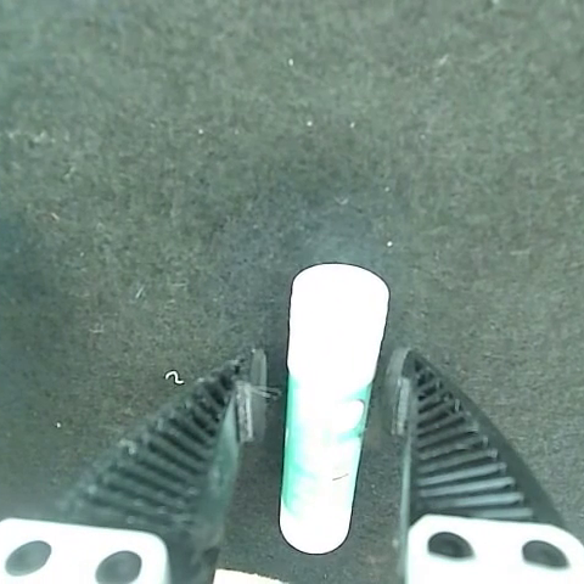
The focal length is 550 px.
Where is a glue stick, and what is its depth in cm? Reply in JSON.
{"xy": [337, 298], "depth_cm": 12.0}
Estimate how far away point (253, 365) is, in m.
0.126
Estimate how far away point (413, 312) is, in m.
0.141
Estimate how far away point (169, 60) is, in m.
0.115
